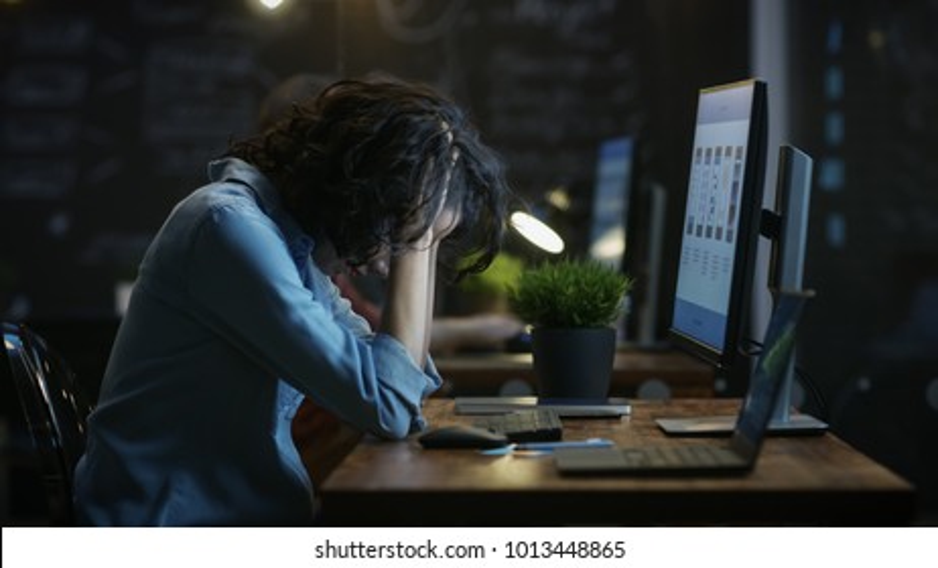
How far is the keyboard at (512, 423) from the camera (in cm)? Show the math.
Opposite edges: (472, 424), (561, 421)
Actual size across the line of sight ≈ 11.6 cm
Size in the image = sqrt((561 - 472)^2 + (424 - 421)^2) = 89 px
Focal length ≈ 1490 px
Depth = focal length * actual size / size in the image = 1490 * 11.6 / 89 = 194.2 cm
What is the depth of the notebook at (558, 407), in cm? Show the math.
Opposite edges: (454, 404), (632, 409)
Actual size across the line of sight ≈ 27.1 cm
Size in the image = sqrt((632 - 454)^2 + (409 - 404)^2) = 178 px
Depth = focal length * actual size / size in the image = 1490 * 27.1 / 178 = 226.8 cm
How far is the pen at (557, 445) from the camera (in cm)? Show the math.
Opposite edges: (513, 448), (612, 442)
Actual size across the line of sight ≈ 12.4 cm
Size in the image = sqrt((612 - 513)^2 + (448 - 442)^2) = 99 px
Depth = focal length * actual size / size in the image = 1490 * 12.4 / 99 = 186.6 cm
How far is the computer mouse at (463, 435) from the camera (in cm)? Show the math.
Opposite edges: (418, 438), (508, 440)
Actual size across the line of sight ≈ 11.1 cm
Size in the image = sqrt((508 - 418)^2 + (440 - 438)^2) = 90 px
Depth = focal length * actual size / size in the image = 1490 * 11.1 / 90 = 183.8 cm
